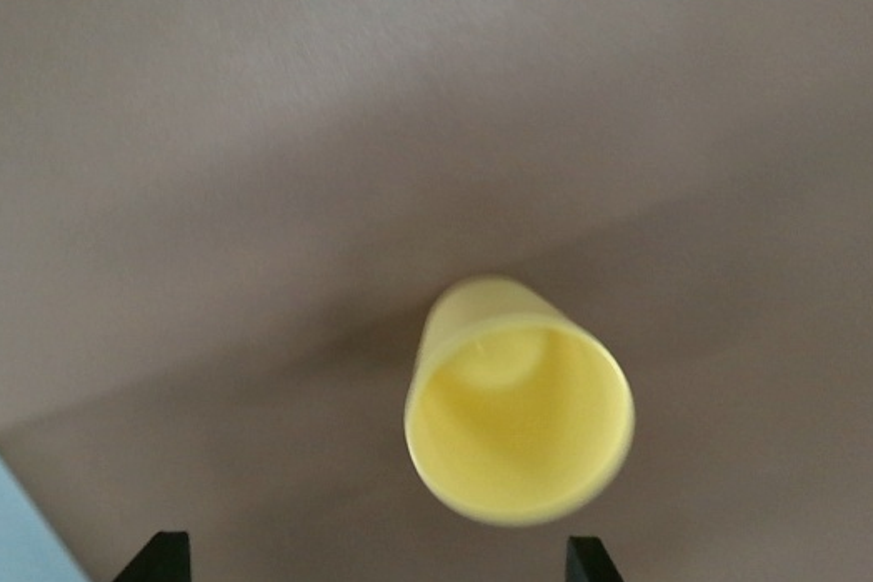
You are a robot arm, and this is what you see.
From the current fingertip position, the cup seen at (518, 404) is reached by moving 5.4 cm right, 0.5 cm up and 12.8 cm forward.
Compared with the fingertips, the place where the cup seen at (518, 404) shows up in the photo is higher.
